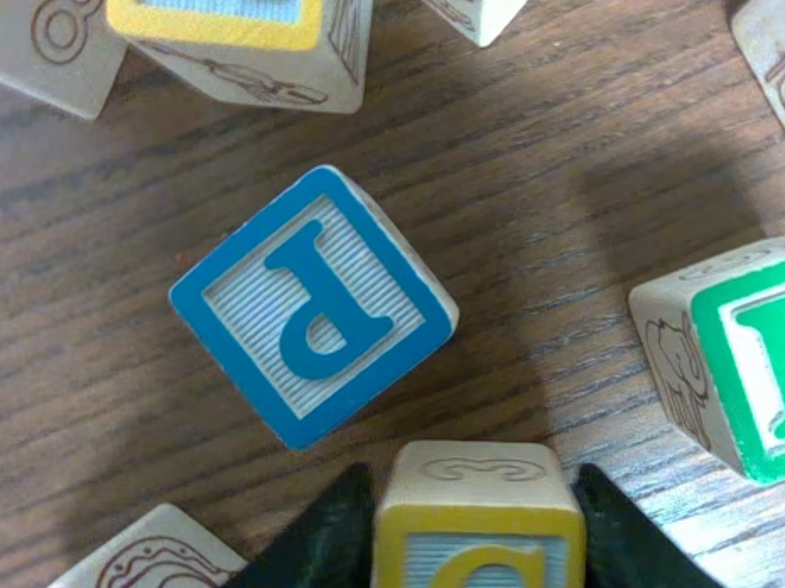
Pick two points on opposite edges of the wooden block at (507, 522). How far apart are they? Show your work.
Actual span ≈ 2.8 cm
Edges: (377, 522), (583, 522)
Span in pixels = 583 − 377 = 206 px
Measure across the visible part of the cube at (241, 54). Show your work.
Actual span ≈ 3.4 cm
Edges: (147, 54), (365, 54)
Span in pixels = 365 − 147 = 218 px
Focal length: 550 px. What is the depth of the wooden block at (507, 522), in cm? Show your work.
Distance from the camera = focal length × actual span / span in pixels = 550 × 2.8 / 206 = 7.5 cm
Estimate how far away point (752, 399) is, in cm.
7.6
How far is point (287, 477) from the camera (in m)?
0.107
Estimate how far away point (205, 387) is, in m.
0.106
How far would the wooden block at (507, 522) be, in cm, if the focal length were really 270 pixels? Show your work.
Distance from the camera = focal length × actual span / span in pixels = 270 × 2.8 / 206 = 3.7 cm
